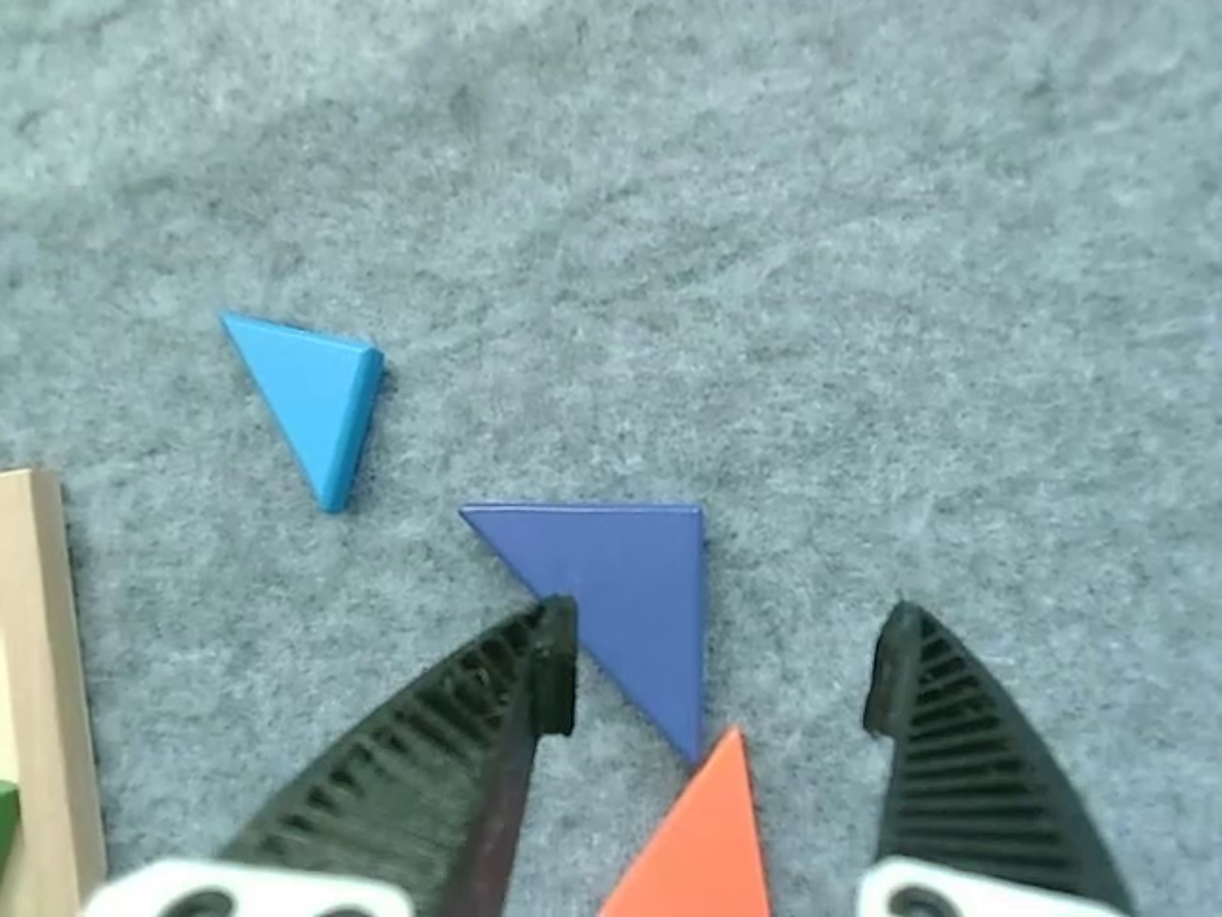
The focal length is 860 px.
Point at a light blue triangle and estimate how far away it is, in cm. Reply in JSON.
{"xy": [316, 392], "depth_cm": 17.2}
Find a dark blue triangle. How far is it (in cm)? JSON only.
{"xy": [621, 583], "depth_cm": 16.0}
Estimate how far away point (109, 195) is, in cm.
19.3
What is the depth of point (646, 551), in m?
0.160
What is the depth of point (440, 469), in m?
0.176
